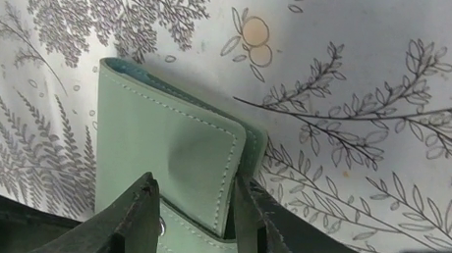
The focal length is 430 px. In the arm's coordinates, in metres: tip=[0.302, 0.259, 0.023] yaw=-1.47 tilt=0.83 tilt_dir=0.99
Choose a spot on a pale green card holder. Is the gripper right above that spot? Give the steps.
Pale green card holder: at (167, 135)
Going straight down, the gripper lands at: (207, 176)
Error right in the picture ≈ -0.019 m
Error up in the picture ≈ 0.011 m
Picture right, in the arm's axes = (cos(yaw), sin(yaw)) = (cos(-1.47), sin(-1.47)) = (0.101, -0.995)
Picture up, in the arm's axes = (-sin(yaw), cos(yaw)) = (0.995, 0.101)
Move = error right × picture right + error up × picture up = -0.019 × (0.101, -0.995) + 0.011 × (0.995, 0.101) = (0.009, 0.020) m
New position = tip + move = (0.302, 0.259) + (0.009, 0.020) = (0.311, 0.279) m
Length of the move = √(0.009² + 0.020²) = 0.022 m
Lined up (within 0.02 m)? 0.022 ≥ 0.02, so no
